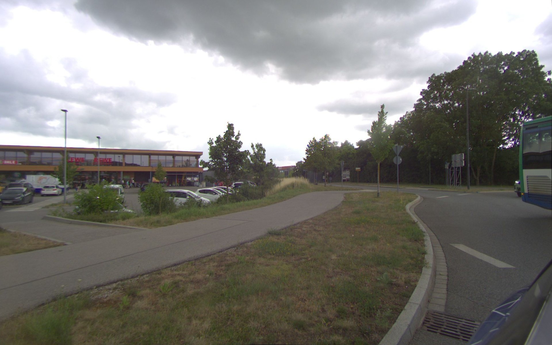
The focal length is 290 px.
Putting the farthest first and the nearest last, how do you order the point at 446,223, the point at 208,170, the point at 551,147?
the point at 208,170 → the point at 551,147 → the point at 446,223

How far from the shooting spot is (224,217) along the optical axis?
9.14 meters

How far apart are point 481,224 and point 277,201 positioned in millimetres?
8845

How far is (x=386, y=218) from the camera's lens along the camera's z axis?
8271 millimetres

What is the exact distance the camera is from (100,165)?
55.5 metres

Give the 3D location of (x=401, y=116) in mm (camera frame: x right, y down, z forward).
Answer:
(28847, -11391, 63828)

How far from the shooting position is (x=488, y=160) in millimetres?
34675

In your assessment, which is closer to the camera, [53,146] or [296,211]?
[296,211]

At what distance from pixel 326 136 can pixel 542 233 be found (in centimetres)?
2820

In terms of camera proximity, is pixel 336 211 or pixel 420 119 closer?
pixel 336 211

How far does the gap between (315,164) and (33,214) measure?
26.3 meters

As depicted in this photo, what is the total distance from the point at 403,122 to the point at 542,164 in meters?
59.4

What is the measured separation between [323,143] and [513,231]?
90.9ft

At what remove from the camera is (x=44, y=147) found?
56892mm

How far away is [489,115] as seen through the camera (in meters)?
32.0

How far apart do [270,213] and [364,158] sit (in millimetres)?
56600

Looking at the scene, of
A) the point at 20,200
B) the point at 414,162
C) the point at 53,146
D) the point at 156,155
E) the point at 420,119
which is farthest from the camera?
the point at 156,155

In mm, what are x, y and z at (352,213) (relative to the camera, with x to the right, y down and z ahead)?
(2707, 1422, 9609)

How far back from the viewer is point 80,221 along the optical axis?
9.25 m

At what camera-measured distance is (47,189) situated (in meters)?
36.8

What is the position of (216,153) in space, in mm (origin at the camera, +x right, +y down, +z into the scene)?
(-3753, -1031, 19099)

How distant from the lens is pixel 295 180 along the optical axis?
92.5 ft

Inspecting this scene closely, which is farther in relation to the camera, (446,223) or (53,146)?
(53,146)
